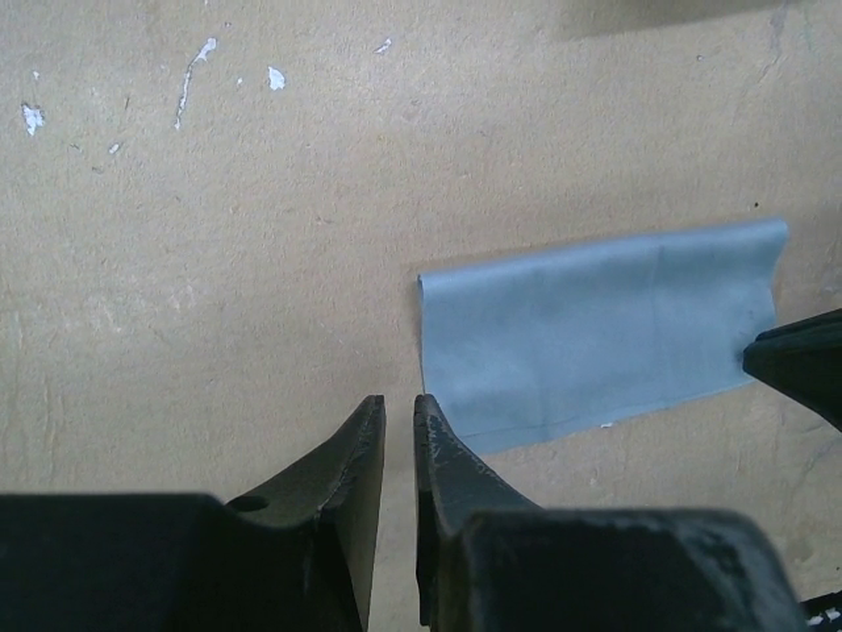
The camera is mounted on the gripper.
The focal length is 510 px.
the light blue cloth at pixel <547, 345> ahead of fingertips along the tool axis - 4 centimeters
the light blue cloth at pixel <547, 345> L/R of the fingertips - right
